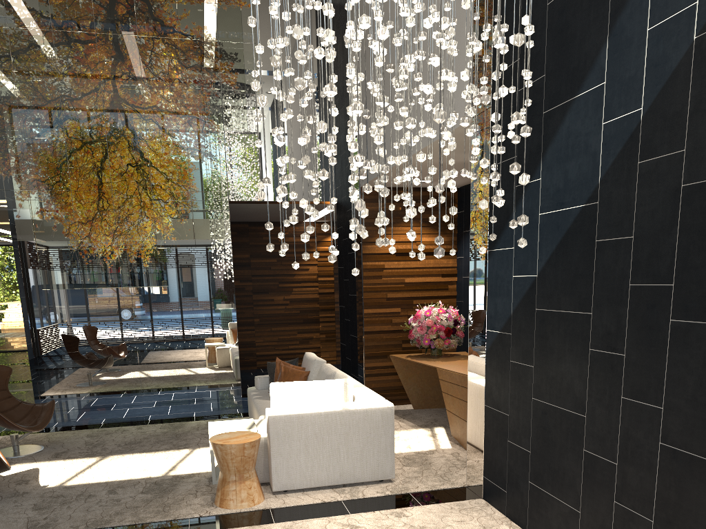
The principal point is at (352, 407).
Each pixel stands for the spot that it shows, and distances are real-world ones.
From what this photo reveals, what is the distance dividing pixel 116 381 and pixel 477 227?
5.95 meters

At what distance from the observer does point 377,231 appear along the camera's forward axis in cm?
749

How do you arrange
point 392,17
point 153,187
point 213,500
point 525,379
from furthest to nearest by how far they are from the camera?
point 153,187 > point 392,17 > point 213,500 > point 525,379

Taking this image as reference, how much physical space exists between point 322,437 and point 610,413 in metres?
2.33

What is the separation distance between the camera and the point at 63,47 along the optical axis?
6674 millimetres

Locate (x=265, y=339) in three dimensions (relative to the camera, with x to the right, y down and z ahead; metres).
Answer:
(-1.71, -1.32, 11.68)

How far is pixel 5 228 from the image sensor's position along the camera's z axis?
6.89 meters

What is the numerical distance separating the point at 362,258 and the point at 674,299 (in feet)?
17.4

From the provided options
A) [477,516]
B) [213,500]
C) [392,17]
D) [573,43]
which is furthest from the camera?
[392,17]

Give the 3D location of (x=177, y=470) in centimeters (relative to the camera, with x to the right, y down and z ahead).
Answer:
(-162, 58, 548)

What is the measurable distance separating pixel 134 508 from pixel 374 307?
4.22 m

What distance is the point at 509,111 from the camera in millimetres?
3775

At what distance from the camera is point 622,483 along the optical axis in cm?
299

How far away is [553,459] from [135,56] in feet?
21.7

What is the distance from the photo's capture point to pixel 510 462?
4.11 meters

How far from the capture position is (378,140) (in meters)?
2.68

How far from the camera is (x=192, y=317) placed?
27.8 feet

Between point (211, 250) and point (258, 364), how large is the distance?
3.67 metres

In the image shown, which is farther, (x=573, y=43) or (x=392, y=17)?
(x=392, y=17)

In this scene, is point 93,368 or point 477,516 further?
point 93,368

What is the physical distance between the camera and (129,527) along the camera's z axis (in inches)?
167

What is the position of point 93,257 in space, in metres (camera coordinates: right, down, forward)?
(-3.13, -1.80, 7.17)
